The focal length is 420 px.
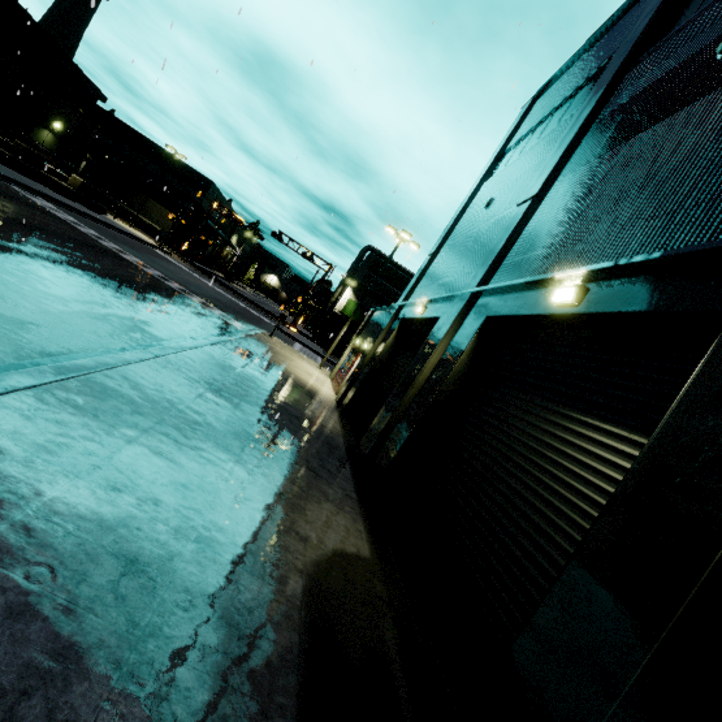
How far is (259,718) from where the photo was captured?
9.20 feet

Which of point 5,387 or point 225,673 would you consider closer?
point 225,673

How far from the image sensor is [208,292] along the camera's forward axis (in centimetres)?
3324

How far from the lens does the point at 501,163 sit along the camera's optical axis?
17012 millimetres

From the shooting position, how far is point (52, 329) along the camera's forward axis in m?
7.35

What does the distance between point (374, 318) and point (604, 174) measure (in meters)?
17.2

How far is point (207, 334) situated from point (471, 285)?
1052 centimetres

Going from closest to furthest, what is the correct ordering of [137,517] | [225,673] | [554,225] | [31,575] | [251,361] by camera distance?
[31,575] < [225,673] < [137,517] < [554,225] < [251,361]

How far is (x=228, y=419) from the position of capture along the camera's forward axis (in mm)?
7775

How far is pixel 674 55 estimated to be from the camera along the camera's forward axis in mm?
7521

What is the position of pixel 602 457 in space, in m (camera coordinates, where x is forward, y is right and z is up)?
(4.30, 2.43, -0.97)

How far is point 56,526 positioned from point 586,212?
8.16 metres

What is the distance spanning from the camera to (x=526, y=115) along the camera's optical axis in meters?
17.1

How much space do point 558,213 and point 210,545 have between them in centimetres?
808

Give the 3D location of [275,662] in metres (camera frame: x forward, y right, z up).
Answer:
(3.31, -0.69, -2.39)

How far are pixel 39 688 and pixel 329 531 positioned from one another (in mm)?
4127

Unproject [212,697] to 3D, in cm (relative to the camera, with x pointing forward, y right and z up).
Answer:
(273, -98, -222)

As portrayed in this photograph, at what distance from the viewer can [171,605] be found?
319 centimetres

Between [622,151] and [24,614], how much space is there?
9.44 meters

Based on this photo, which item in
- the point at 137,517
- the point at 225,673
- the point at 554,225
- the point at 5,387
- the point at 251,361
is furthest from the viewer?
the point at 251,361

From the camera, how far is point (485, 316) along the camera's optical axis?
8.40 metres

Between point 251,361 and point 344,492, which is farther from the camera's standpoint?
point 251,361

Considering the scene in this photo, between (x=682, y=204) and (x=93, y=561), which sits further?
(x=682, y=204)
